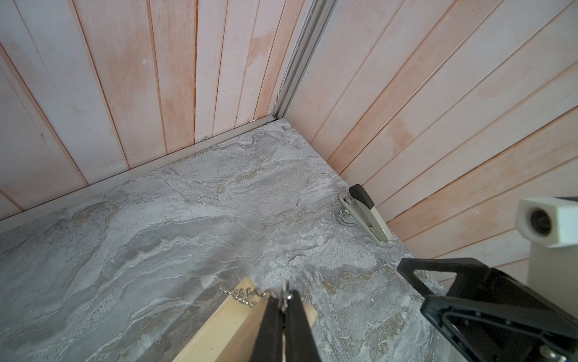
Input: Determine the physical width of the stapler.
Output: Approximately 5 cm.
